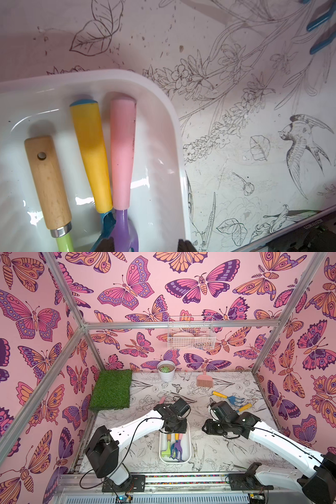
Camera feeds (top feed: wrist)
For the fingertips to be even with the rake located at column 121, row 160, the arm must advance 0.07 metres.
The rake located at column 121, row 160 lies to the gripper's left.
